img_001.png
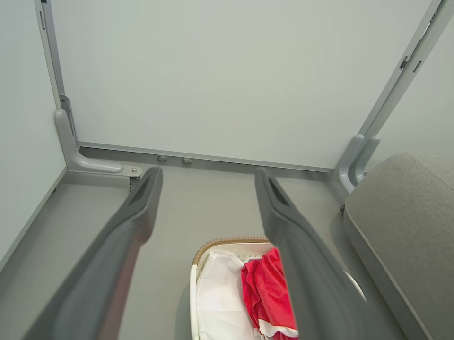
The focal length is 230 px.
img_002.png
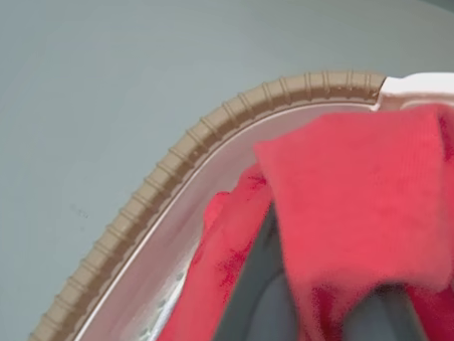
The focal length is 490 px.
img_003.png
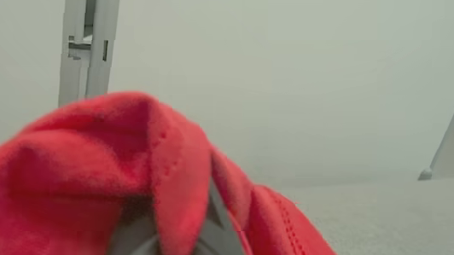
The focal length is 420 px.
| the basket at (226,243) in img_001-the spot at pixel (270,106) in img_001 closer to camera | The basket at (226,243) in img_001 |
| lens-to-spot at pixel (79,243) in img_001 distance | 53.4 cm |
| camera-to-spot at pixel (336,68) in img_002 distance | 34.3 cm |
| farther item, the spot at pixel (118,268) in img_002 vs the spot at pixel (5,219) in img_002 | The spot at pixel (5,219) in img_002 |
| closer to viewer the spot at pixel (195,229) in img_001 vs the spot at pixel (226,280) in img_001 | The spot at pixel (226,280) in img_001 |
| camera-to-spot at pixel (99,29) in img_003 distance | 66.5 cm |
